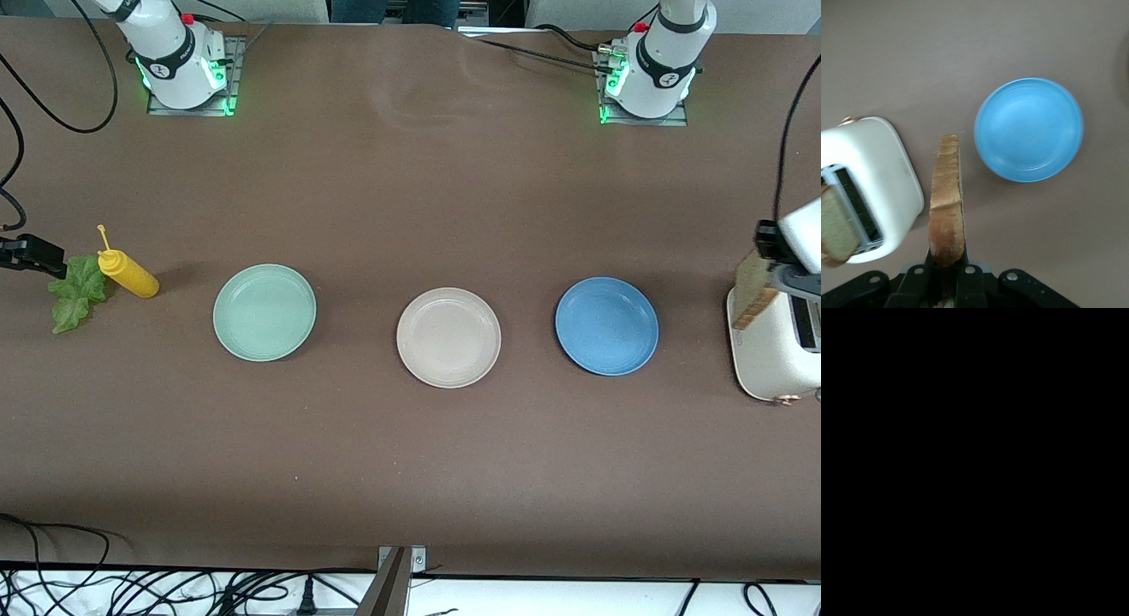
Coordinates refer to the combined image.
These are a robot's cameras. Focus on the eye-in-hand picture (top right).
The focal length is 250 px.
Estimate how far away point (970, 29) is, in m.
0.45
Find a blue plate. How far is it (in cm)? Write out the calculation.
Position in the image: (1028, 128)
Edges: (974, 130), (1083, 130)
Size in pixels = 1083 - 974 = 109 px
Actual size ≈ 20.4 cm
Distance from the camera = focal length · actual size / size in pixels = 250 · 20.4 / 109 = 46.8 cm
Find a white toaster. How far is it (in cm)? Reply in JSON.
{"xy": [879, 161], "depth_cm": 40.2}
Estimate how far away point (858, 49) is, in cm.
47.7
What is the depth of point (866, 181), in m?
0.37
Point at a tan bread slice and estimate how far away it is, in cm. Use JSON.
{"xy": [947, 205], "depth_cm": 13.6}
